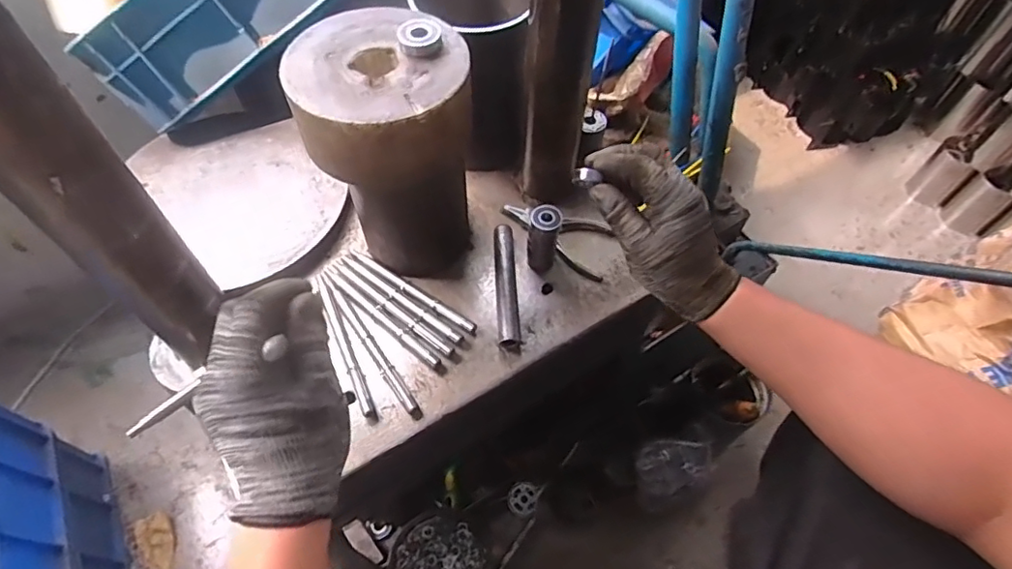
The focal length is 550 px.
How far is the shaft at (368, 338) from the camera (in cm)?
54.0
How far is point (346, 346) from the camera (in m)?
0.534
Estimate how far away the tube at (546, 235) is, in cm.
57.1
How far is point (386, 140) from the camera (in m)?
0.451
